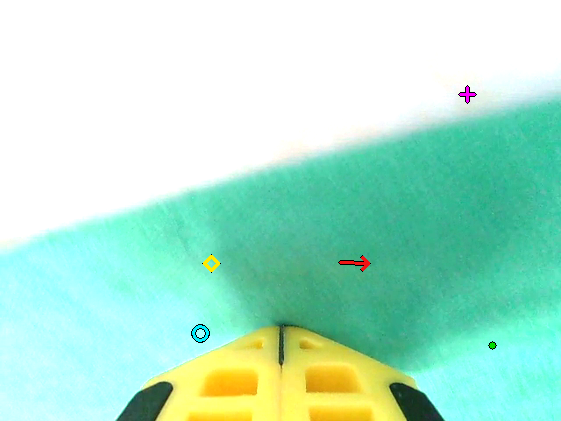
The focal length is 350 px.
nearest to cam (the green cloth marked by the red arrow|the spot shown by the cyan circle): the green cloth marked by the red arrow
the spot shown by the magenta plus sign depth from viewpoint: 6.8 centimetres
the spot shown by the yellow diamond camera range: 9.7 centimetres
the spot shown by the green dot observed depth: 8.8 centimetres
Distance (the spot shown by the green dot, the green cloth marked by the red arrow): 3.9 centimetres
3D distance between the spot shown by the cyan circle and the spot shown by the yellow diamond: 2.9 centimetres
